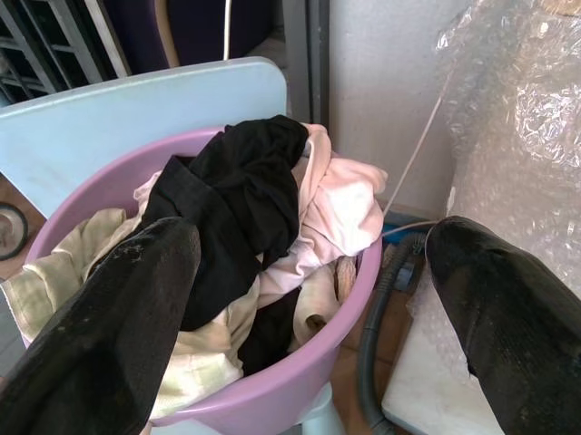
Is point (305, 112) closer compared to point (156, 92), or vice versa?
point (156, 92)

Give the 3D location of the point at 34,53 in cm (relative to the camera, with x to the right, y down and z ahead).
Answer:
(-75.7, -47.9, 106.7)

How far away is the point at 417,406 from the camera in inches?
23.15

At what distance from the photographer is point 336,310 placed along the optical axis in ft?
0.958

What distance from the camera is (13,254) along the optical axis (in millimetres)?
1069

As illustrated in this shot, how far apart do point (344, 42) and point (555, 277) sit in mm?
807

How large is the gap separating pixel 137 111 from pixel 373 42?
52.8 centimetres

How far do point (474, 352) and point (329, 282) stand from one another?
0.227 metres

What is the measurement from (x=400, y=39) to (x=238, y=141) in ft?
1.730

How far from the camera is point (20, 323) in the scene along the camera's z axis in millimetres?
262

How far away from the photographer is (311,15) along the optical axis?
71.8 cm

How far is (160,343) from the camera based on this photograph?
0.251 feet

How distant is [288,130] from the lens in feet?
1.222

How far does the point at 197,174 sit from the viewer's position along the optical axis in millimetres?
358

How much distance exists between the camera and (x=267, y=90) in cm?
45.5

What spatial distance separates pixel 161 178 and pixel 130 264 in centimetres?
35.4

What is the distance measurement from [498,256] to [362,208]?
242 millimetres

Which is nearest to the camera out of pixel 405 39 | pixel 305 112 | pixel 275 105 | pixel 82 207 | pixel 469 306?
pixel 469 306

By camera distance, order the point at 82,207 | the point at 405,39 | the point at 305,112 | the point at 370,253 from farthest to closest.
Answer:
the point at 305,112
the point at 405,39
the point at 82,207
the point at 370,253

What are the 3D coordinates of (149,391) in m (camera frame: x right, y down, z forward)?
(-0.028, 0.034, 0.072)

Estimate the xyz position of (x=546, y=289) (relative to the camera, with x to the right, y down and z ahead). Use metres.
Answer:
(0.045, 0.013, 0.064)

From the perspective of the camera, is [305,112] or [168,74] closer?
[168,74]

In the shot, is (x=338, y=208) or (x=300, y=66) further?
(x=300, y=66)
